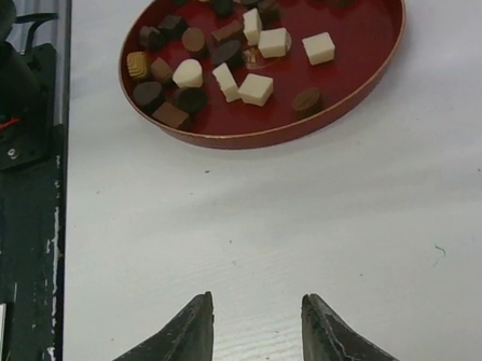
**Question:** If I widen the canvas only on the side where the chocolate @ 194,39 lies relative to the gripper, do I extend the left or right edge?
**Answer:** left

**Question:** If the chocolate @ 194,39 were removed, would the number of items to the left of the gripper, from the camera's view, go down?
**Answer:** yes

